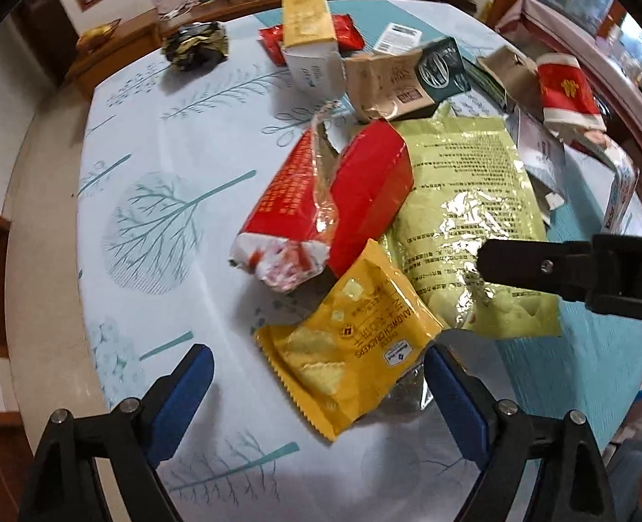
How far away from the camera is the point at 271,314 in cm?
15.0

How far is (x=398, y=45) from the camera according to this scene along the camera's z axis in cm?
19.1

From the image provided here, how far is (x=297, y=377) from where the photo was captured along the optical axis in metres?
0.131

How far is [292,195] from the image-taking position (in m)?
0.113

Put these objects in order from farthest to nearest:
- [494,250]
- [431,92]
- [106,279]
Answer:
[431,92] → [106,279] → [494,250]

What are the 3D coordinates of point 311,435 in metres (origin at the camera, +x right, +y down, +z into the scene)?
(-0.005, 0.092, 0.128)

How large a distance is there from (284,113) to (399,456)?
247mm

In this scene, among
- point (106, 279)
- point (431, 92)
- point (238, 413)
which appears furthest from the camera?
point (431, 92)

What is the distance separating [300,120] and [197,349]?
0.175 metres

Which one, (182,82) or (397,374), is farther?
(182,82)

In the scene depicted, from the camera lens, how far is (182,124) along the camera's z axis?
0.198 meters

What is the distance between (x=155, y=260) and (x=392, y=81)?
203 mm

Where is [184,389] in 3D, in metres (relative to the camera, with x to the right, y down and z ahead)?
(-0.048, 0.045, 0.084)

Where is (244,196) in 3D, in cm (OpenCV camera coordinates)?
(-4.9, -4.1, 17.3)

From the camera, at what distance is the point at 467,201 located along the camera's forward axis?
0.453 ft

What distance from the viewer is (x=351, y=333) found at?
12.0 cm

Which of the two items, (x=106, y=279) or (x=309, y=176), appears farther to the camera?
(x=106, y=279)

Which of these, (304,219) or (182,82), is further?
(182,82)

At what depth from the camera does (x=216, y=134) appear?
19.3 centimetres

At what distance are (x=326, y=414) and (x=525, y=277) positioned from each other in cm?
11.2

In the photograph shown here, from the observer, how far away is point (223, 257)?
0.160 m

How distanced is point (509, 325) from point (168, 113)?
0.978ft

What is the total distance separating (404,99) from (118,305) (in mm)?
244
